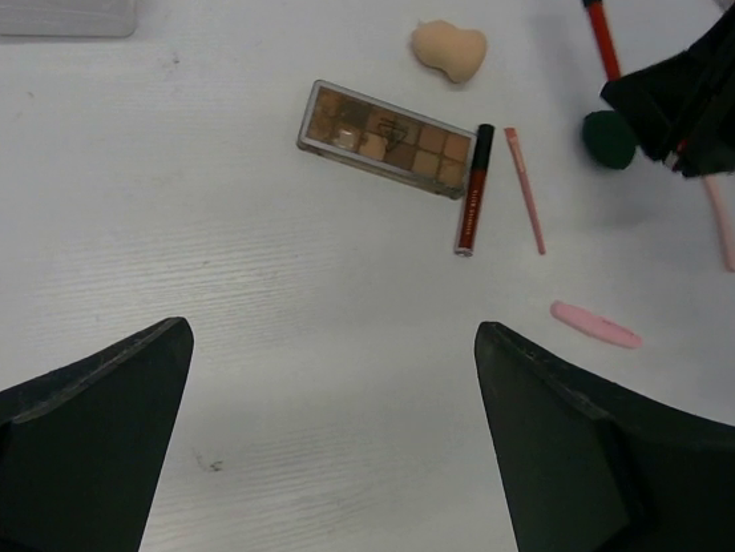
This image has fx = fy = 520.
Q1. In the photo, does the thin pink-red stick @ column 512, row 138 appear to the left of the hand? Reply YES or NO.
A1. NO

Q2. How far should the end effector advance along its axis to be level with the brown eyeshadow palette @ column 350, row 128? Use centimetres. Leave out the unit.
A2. 23

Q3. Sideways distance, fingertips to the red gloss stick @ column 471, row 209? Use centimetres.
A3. right by 9

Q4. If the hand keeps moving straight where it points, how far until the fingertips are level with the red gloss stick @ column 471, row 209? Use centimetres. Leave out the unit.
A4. 20

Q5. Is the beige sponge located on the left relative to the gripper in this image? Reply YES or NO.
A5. NO

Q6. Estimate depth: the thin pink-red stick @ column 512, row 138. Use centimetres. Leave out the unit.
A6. 41

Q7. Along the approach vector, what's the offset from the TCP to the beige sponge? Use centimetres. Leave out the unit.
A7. 28

